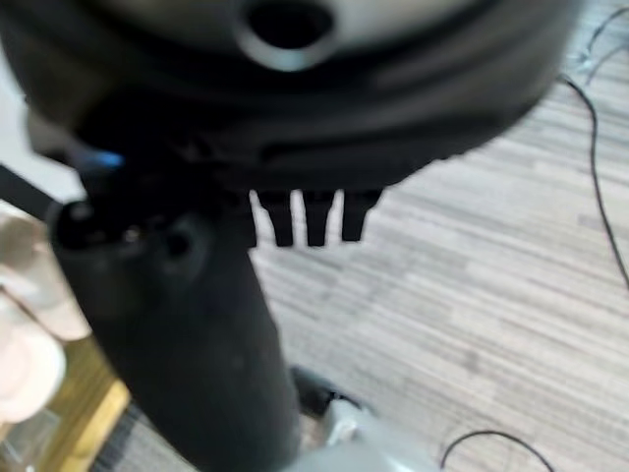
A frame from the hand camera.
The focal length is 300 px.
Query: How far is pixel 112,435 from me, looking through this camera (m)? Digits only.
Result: 0.526
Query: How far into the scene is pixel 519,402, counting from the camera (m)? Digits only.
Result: 0.467
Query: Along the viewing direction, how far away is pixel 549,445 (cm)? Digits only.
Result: 43.9
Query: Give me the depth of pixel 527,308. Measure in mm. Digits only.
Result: 518
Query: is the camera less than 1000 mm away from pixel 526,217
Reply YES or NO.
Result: YES.
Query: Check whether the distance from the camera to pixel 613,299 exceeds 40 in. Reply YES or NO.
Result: NO.
